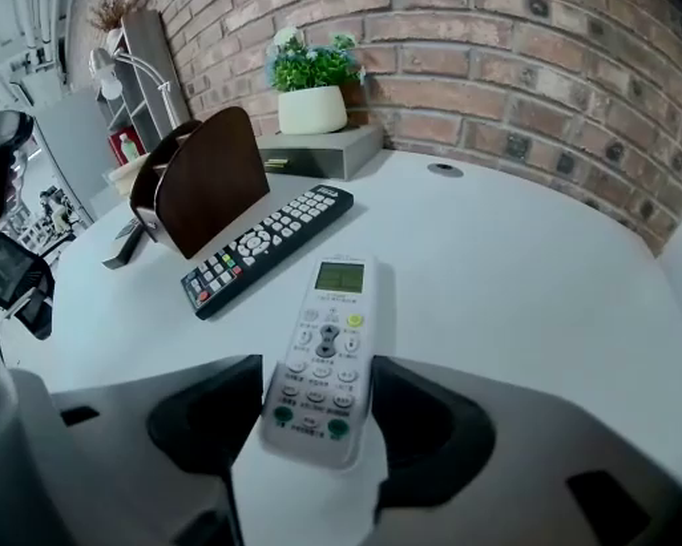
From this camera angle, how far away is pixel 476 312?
0.14 metres

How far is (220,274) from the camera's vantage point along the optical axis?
0.14 m

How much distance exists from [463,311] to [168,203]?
0.26m

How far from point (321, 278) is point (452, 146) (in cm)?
37.0

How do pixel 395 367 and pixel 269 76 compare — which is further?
pixel 269 76

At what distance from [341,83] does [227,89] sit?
1.240 feet

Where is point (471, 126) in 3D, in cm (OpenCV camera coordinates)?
(23.5, -24.6, 27.5)

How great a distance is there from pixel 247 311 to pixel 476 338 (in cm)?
16.3

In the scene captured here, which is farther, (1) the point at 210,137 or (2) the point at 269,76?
(2) the point at 269,76

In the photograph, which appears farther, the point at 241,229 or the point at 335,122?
the point at 335,122

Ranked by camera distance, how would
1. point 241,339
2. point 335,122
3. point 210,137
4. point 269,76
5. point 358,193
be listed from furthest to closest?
point 269,76 > point 335,122 > point 358,193 > point 210,137 > point 241,339

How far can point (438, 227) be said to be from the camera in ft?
0.65

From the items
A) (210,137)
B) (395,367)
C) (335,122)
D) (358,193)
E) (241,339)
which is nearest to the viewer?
(395,367)

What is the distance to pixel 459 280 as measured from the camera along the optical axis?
15.4cm

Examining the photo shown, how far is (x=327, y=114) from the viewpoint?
0.924 feet

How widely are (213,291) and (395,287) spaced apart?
0.14 m

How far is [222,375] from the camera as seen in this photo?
0.07 m

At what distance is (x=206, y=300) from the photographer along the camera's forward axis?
0.13 meters

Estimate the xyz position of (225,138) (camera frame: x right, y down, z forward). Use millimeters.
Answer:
(-124, -148, 171)

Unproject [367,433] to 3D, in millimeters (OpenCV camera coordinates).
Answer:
(16, 85, 93)

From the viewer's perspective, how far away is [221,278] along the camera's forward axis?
0.14m

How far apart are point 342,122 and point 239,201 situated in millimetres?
238

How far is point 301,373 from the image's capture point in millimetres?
95
